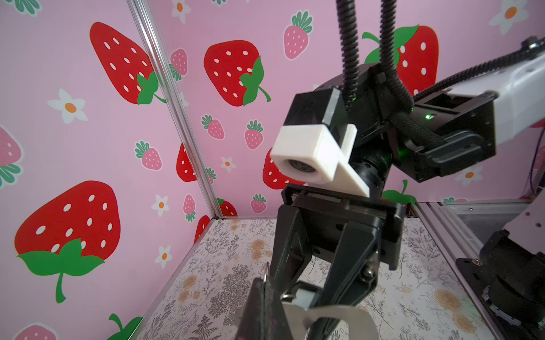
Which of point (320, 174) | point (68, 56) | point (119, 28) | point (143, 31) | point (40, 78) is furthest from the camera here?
point (143, 31)

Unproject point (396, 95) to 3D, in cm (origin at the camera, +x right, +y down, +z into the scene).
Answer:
(12.2, -7.1, 17.4)

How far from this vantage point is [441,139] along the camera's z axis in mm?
178

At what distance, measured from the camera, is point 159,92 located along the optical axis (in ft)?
2.03

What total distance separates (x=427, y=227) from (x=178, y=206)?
0.77 m

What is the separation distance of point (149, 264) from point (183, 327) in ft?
0.63

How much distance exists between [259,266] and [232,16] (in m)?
0.64

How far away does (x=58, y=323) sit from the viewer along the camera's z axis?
0.36 metres

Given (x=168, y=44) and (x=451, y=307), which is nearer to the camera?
(x=451, y=307)

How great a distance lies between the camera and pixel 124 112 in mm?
508

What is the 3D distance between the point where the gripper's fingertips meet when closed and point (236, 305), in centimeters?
44.8

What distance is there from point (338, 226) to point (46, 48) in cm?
59.9

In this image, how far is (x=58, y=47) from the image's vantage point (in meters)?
0.39

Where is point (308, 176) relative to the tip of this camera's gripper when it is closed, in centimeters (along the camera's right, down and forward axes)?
(2.9, -5.2, 2.7)

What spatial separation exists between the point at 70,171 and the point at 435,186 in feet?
3.12

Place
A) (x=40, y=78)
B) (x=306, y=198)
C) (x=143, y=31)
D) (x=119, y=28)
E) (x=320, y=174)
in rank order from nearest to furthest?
(x=320, y=174)
(x=306, y=198)
(x=40, y=78)
(x=119, y=28)
(x=143, y=31)

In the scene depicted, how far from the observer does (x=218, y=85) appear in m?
0.60

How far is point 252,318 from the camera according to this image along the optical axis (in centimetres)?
6.7

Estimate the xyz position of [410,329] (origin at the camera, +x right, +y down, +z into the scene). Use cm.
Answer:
(27.3, 26.2, 35.3)

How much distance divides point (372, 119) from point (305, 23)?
1.385ft

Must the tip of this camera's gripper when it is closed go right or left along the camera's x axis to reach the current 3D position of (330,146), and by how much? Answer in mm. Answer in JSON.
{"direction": "right", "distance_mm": 38}

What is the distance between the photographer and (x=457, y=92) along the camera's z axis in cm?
20.5

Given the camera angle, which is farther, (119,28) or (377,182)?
(119,28)

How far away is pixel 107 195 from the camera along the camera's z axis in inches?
18.04

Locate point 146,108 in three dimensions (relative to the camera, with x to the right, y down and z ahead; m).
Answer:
(-0.353, -0.199, 0.573)

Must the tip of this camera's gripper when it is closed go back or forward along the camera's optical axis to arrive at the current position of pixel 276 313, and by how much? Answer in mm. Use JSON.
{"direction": "back", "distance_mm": 25}

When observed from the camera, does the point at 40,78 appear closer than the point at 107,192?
Yes
